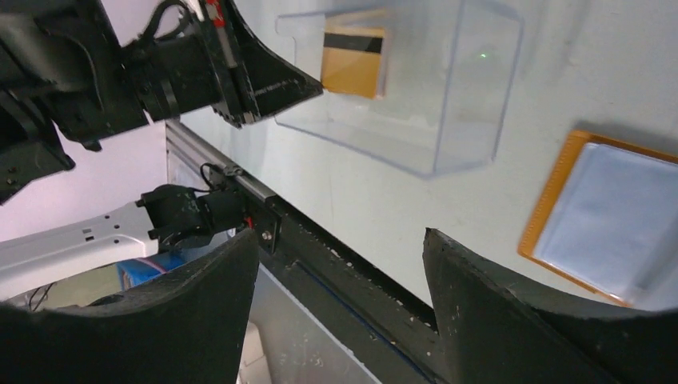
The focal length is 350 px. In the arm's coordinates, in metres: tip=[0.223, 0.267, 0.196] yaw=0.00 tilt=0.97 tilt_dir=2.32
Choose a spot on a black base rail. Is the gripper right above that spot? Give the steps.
Black base rail: at (336, 248)
Where the gripper would land: (501, 178)
Error right in the picture ≈ -0.192 m
Error up in the picture ≈ -0.116 m
Picture right, in the arm's axes = (cos(yaw), sin(yaw)) = (cos(0.00), sin(0.00)) = (1.000, 0.000)
Picture up, in the arm's axes = (-sin(yaw), cos(yaw)) = (0.000, 1.000)
Move = error right × picture right + error up × picture up = -0.192 × (1.000, 0.000) + (-0.116) × (0.000, 1.000) = (-0.192, -0.116) m
New position = tip + move = (0.223, 0.267) + (-0.192, -0.116) = (0.031, 0.151) m
Length of the move = √((-0.192)² + (-0.116)²) = 0.224 m
Lined up (within 0.02 m)? 0.224 ≥ 0.02, so no
